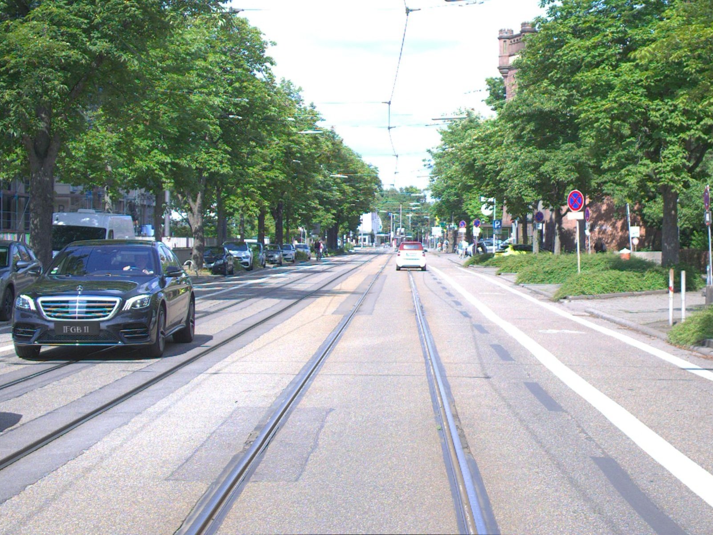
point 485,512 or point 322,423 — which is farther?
point 322,423

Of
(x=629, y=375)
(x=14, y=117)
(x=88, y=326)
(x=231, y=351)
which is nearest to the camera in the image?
(x=629, y=375)

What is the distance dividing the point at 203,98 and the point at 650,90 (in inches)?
552

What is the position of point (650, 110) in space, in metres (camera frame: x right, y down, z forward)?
(8.03, -4.24, 41.54)

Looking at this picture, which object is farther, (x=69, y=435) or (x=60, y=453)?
(x=69, y=435)

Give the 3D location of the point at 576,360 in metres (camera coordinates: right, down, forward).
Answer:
(2.88, 1.21, 19.93)

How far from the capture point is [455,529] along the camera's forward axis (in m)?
8.07

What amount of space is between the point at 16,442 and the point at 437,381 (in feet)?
20.4

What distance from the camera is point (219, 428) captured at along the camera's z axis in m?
12.4

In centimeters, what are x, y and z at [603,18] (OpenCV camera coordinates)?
(704, -704, 4341)

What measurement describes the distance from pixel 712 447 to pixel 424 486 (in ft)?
10.5

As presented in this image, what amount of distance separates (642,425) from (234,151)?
193ft

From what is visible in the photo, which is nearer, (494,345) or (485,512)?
(485,512)

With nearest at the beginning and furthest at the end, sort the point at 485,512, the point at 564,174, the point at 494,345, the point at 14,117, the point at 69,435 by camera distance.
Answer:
the point at 485,512, the point at 69,435, the point at 494,345, the point at 14,117, the point at 564,174

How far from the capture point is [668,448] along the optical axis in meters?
11.5

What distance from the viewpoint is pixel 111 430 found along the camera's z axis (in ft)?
40.1

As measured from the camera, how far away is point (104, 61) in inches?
1650

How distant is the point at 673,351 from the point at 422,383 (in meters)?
6.86

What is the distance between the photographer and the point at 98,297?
19.4 meters

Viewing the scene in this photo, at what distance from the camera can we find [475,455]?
10828 millimetres

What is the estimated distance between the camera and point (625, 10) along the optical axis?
4649cm

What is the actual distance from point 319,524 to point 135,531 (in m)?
0.97

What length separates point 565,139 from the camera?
7234 cm
